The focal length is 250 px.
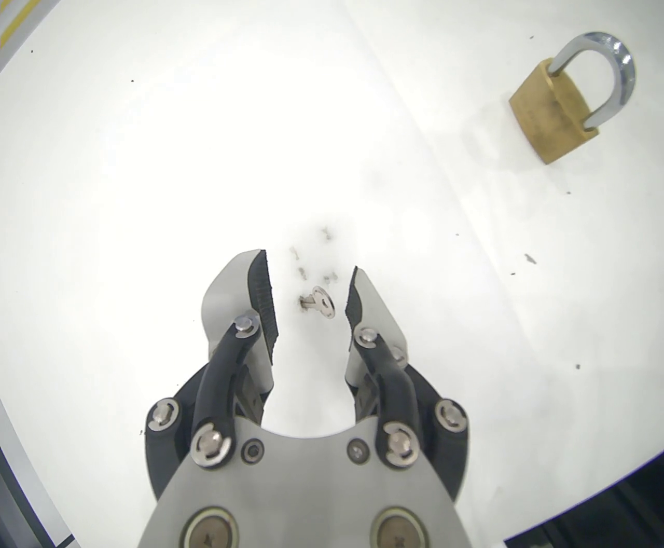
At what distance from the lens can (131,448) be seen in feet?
0.612

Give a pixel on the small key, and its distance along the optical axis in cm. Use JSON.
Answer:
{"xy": [318, 302], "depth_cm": 15.0}

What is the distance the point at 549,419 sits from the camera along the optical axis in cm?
13.9

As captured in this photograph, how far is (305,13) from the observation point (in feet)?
0.515

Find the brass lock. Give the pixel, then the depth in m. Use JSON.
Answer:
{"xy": [555, 119], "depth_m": 0.115}

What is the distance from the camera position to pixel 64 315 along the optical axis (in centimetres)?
19.6

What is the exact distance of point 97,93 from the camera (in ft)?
0.619

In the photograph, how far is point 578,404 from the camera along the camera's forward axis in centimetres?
13.6

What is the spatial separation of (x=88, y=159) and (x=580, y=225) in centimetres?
35.0

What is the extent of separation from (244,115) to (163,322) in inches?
6.16

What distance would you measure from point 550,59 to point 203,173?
208mm

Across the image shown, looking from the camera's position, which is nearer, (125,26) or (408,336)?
(408,336)

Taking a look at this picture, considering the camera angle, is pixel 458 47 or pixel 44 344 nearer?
pixel 458 47

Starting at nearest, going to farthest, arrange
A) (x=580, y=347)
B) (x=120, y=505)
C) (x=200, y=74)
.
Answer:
(x=580, y=347), (x=200, y=74), (x=120, y=505)

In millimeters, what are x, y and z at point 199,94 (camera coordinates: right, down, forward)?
(-82, -131, 171)

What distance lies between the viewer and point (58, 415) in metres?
0.200

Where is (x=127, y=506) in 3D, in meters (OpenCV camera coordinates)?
(-0.159, 0.195, 0.190)

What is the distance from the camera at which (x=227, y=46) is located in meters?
0.167

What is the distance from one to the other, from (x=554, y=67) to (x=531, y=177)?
0.180ft
